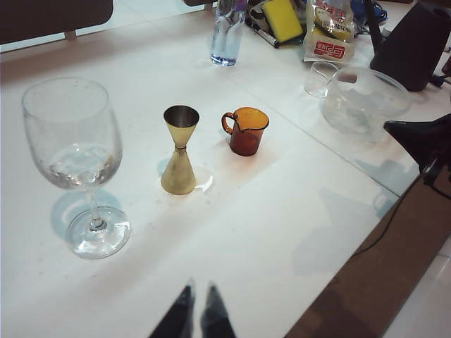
remaining TCP advance to the cup located at column 251, row 121? (Unit: centimetres) Around 43 centimetres to go.
Tell me the sideways distance I'd have to cover to line up with the cup located at column 251, row 121. (Unit: centimetres) Roughly 4 centimetres to the right for the cup located at column 251, row 121.
